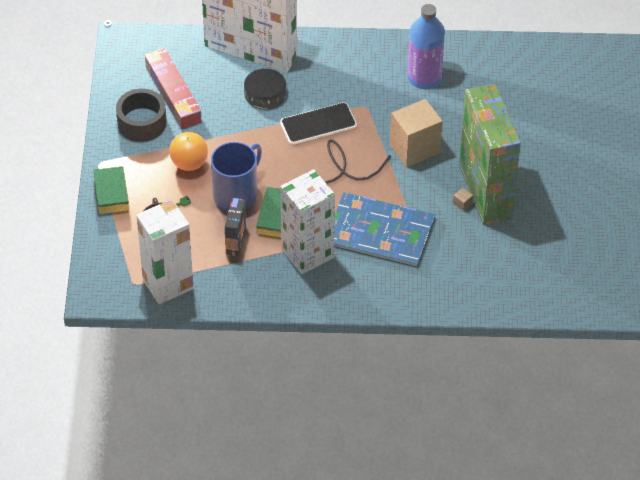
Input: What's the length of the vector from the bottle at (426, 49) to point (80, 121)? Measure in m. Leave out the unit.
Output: 1.27
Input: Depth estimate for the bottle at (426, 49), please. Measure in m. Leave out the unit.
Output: 4.43
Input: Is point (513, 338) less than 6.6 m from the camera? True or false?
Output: true
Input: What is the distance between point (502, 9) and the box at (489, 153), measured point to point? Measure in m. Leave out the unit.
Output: 1.58
